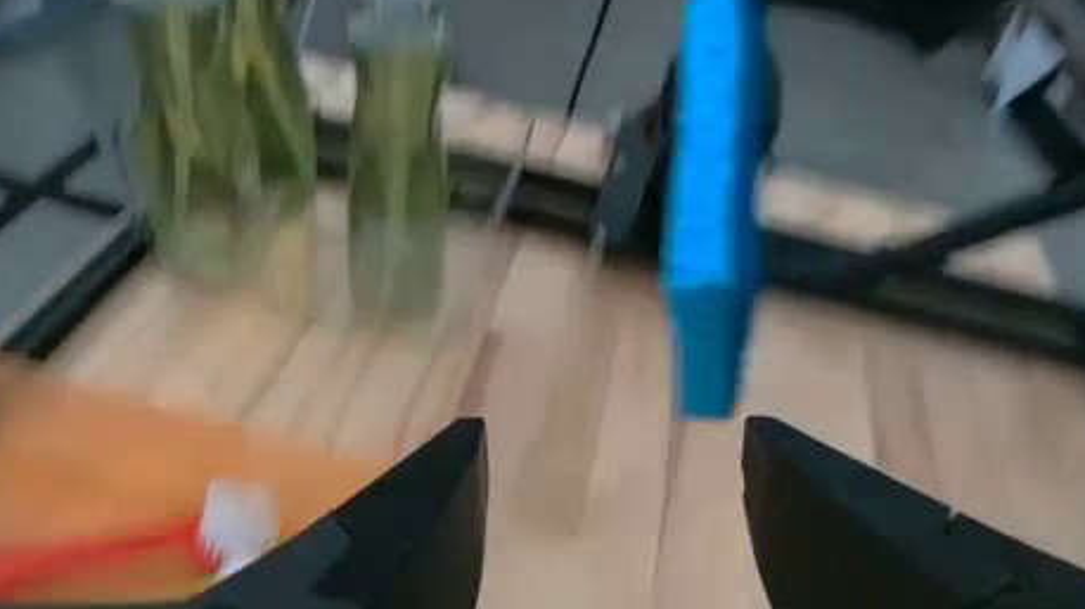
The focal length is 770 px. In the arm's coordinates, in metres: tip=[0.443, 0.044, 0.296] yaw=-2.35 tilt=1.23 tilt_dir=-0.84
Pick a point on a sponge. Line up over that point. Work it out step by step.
Sponge: pixel (711, 200)
Where the gripper would land: below the image
Error right in the image ~ 0.019 m
Error up in the image ~ 0.056 m
Image right, in the arm's axes = (cos(yaw), sin(yaw)) = (cos(-2.35), sin(-2.35)) = (-0.703, -0.711)
Image up, in the arm's axes = (-sin(yaw), cos(yaw)) = (0.711, -0.703)
Move = error right * image right + error up * image up = 0.019 * (-0.703, -0.711) + 0.056 * (0.711, -0.703) = (0.026, -0.053) m
New position = tip + move = (0.443, 0.044) + (0.026, -0.053) = (0.469, -0.009) m
Length of the move = sqrt(0.026**2 + (-0.053)**2) = 0.059 m
Lined up already (within 0.02 m)? 0.059 >= 0.02, so no
